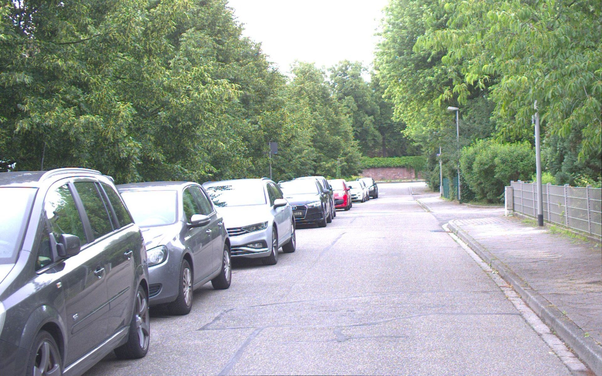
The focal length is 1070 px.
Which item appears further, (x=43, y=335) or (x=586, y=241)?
(x=586, y=241)

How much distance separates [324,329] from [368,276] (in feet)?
16.1

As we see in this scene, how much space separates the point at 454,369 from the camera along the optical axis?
826 centimetres

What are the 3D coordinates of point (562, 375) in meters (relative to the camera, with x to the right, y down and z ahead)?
(1.96, 1.42, 7.99)

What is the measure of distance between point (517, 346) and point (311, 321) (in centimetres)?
236

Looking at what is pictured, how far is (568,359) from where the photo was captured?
8660 mm

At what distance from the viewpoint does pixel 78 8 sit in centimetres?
1886

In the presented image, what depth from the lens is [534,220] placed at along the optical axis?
27.1 meters

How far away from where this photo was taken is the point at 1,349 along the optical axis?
19.2ft

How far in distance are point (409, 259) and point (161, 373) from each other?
10.2 m

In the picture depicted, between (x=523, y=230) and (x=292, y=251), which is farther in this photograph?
(x=523, y=230)

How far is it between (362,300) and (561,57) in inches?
160

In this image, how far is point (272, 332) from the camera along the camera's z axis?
10.2 metres

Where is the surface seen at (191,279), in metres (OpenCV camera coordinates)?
(-1.17, 1.03, 11.68)

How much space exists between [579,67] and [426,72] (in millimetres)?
41395

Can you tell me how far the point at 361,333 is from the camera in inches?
397

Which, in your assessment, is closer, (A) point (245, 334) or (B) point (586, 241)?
(A) point (245, 334)

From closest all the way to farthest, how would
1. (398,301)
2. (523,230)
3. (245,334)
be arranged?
1. (245,334)
2. (398,301)
3. (523,230)

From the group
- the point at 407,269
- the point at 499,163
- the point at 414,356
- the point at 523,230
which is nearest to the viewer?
the point at 414,356

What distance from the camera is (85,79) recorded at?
20002 mm

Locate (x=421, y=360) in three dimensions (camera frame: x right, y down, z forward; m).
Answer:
(0.99, 1.41, 8.63)

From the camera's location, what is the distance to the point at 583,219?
68.7 ft

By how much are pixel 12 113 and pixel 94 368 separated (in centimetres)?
1219
